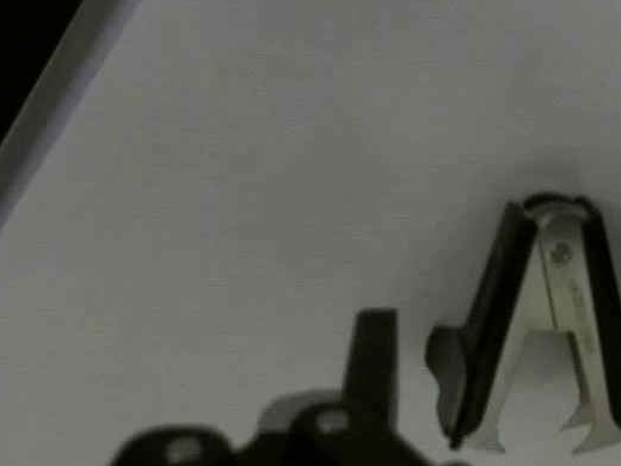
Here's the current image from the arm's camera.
Depth to point x=57, y=365, please. [millimetres] A rough figure will do.
Somewhere near 194 millimetres.
Check: point x=331, y=91 nearer than 300 millimetres to camera? (yes/no)
yes
Where in the image do you see the white counter, and how far from the camera (in millimetres)?
x=262, y=117, 157 millimetres
